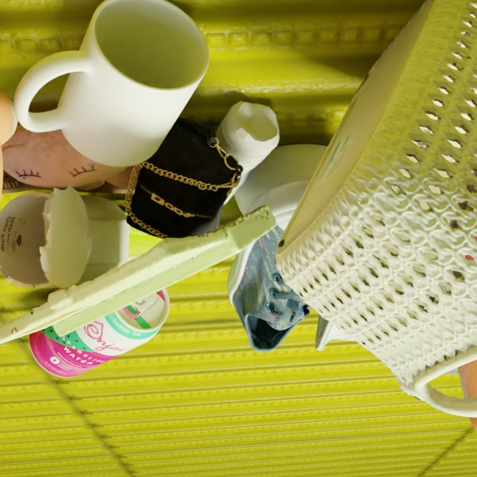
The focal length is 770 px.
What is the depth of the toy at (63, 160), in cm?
59.2
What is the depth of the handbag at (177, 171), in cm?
59.0
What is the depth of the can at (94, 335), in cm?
84.1
